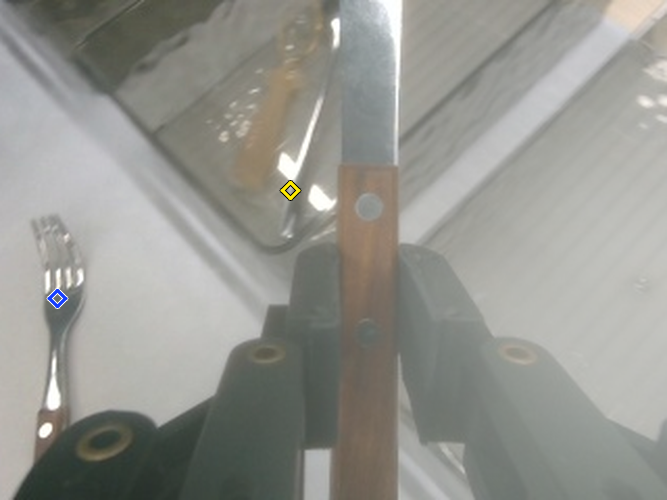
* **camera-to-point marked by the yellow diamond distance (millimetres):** 260
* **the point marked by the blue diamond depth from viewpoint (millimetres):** 252
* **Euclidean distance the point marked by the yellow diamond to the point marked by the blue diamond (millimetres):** 146
